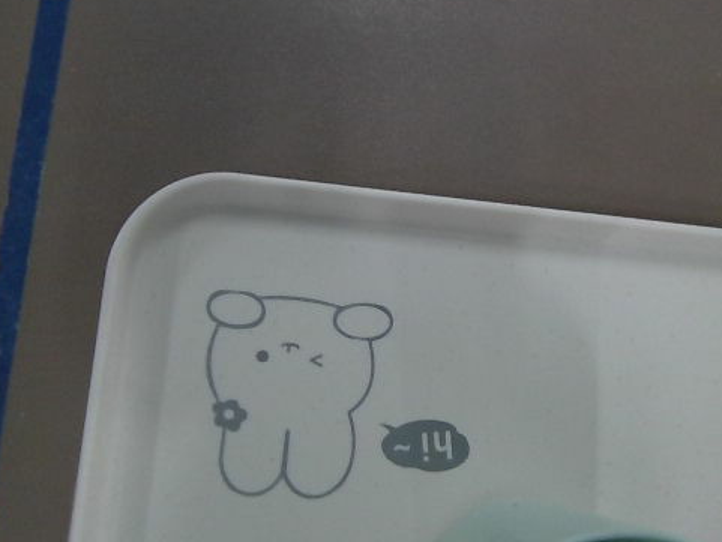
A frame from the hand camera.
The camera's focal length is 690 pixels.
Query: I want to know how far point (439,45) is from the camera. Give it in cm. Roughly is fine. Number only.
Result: 25
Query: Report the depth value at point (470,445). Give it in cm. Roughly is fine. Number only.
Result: 23
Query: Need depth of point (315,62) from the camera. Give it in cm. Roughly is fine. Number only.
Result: 24
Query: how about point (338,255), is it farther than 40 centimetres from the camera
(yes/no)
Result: no
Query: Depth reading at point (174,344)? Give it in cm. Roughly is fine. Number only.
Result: 22
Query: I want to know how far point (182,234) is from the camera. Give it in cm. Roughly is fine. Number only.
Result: 23
